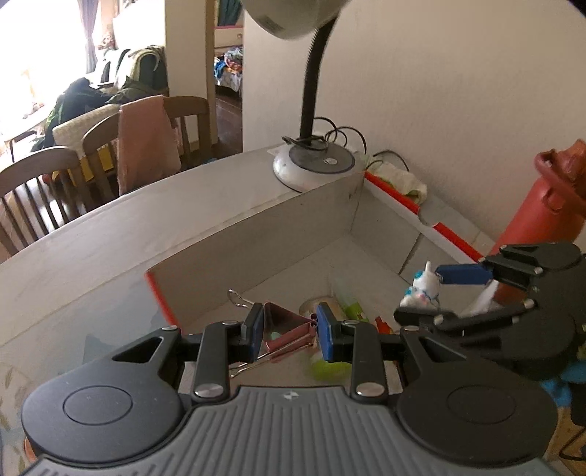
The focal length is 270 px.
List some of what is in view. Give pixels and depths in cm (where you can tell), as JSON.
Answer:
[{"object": "pink binder clip", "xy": [284, 328]}, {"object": "bare table", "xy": [110, 238], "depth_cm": 35.9}, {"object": "red-edged cardboard box", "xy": [256, 238], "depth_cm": 27.3}, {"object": "desk lamp", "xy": [313, 167], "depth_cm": 46.4}]

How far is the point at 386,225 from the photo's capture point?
13.06 inches

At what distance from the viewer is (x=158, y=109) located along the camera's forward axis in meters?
0.72

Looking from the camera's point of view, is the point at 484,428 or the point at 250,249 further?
the point at 250,249

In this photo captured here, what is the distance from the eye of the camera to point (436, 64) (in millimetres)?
399

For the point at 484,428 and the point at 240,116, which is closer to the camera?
the point at 484,428

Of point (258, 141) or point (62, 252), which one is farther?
point (258, 141)

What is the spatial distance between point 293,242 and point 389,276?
138mm

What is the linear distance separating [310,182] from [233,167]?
0.16 metres

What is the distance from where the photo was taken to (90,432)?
1.43 inches

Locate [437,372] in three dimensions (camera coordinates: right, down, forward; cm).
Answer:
(4.0, 3.5, 6.2)

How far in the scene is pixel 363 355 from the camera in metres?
0.08

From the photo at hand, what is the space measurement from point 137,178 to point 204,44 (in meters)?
1.32

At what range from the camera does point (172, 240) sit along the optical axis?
36.8 centimetres

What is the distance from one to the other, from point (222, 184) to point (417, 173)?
42.4 centimetres

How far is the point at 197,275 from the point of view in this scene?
24.5 centimetres

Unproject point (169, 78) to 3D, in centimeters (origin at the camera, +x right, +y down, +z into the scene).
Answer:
(-80.5, -110.6, 146.2)

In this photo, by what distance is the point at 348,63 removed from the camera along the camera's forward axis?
1.809 ft
